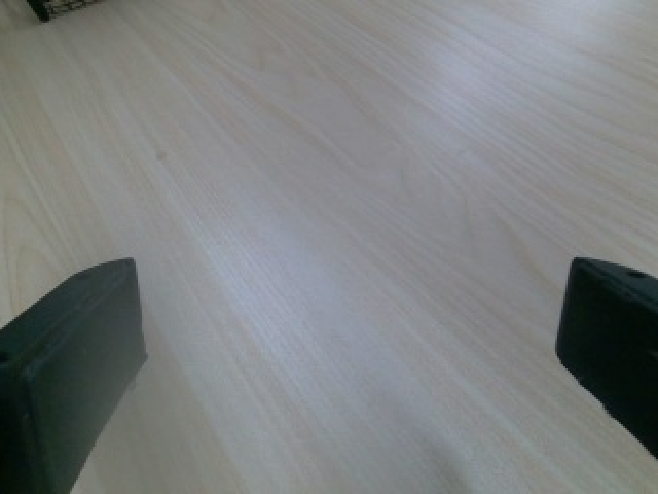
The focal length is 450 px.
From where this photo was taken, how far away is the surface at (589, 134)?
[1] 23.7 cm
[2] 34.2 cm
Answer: [1]
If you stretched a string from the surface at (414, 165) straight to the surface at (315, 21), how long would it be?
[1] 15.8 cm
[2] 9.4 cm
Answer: [1]
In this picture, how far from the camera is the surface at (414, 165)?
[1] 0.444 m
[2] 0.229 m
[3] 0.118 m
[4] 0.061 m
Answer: [2]
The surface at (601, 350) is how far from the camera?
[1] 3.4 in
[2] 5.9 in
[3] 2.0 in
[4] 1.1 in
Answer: [1]
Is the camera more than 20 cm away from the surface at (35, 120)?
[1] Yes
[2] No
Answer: [1]
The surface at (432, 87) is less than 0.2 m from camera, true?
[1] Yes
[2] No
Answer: [2]
